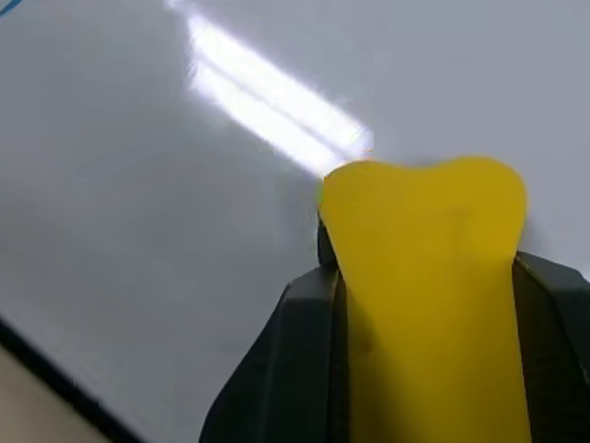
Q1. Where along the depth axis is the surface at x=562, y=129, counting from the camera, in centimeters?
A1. 11.0

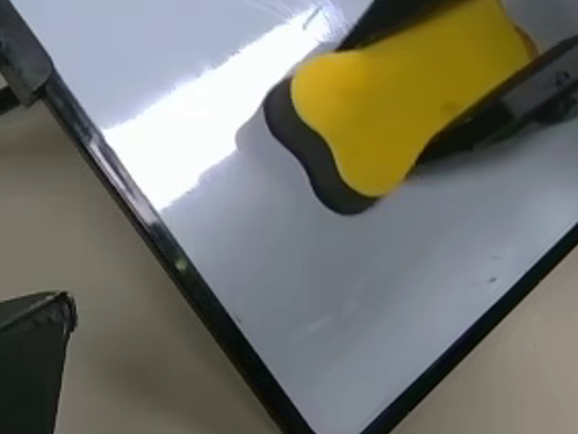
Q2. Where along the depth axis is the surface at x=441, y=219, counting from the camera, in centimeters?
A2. 19.9

